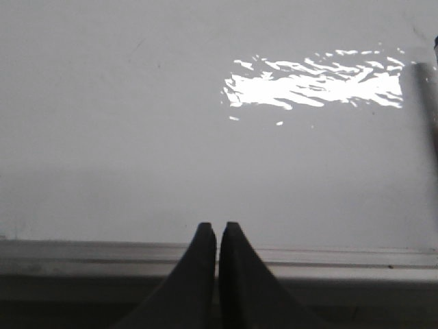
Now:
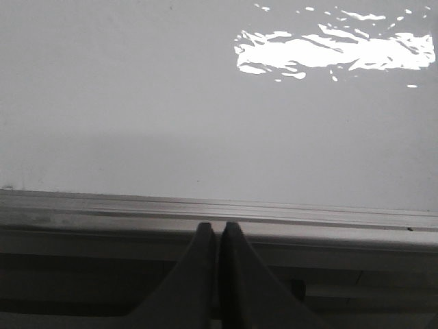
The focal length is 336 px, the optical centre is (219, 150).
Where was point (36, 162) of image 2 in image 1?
[28, 210]
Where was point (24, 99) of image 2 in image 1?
[17, 148]
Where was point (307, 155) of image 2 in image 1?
[293, 192]
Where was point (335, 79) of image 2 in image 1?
[315, 119]
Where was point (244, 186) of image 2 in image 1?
hidden
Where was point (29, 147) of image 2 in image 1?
[20, 195]
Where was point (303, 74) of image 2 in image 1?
[285, 115]
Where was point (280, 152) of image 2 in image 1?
[268, 190]
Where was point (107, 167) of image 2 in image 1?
[99, 212]
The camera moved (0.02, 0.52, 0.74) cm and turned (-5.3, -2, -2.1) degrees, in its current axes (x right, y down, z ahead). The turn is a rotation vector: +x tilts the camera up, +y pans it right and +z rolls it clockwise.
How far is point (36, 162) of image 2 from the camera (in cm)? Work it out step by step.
Match in image 1: (28, 210)
Lens distortion: small
Without the rotation = (28, 210) rotated by (5.3, 2, 2.1) degrees = (44, 171)
Disparity in y = 171 - 162 = 9 px, too small to triangulate
Depth by eye ≈ 18.9 cm
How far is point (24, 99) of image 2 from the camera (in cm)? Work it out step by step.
Match in image 1: (17, 148)
Lens distortion: small
Without the rotation = (17, 148) rotated by (5.3, 2, 2.1) degrees = (32, 110)
Disparity in y = 110 - 99 = 11 px
Pixels from centre = 110 - 150 = -40 px
Depth = (focal length * move down - pixels from centre * move ahead) / disparity = (336 * 0.52 - (-40) * 0.74) / 11 = (174.72 - (-29.6)) / 11 = 204.32 / 11 = 18.6 cm
